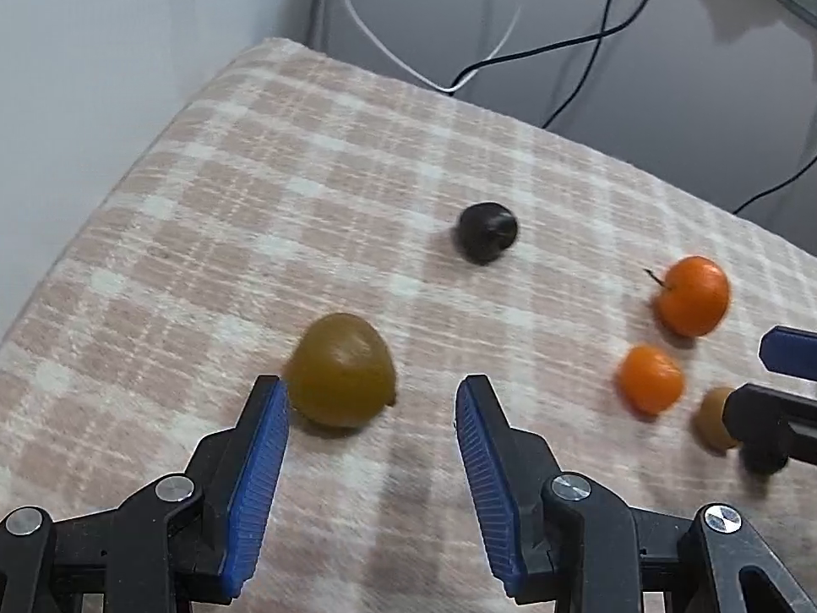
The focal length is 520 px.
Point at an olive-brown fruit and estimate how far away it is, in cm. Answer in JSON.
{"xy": [341, 369], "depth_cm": 13.8}
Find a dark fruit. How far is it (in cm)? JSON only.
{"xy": [487, 232], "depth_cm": 20.4}
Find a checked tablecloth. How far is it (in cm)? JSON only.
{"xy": [181, 236], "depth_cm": 18.4}
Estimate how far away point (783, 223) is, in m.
0.472
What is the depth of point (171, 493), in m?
0.076
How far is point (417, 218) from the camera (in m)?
0.223
